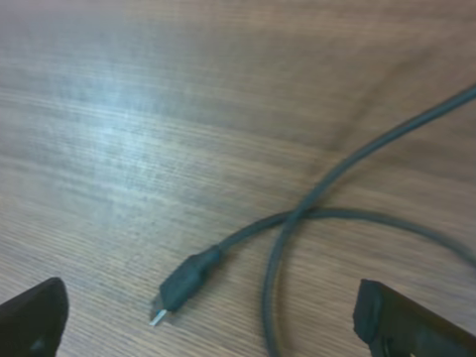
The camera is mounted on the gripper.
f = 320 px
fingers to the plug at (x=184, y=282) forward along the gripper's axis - 4.7cm
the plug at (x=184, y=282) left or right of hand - Left
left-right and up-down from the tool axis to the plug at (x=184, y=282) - 1.5cm to the left / 3.8cm down
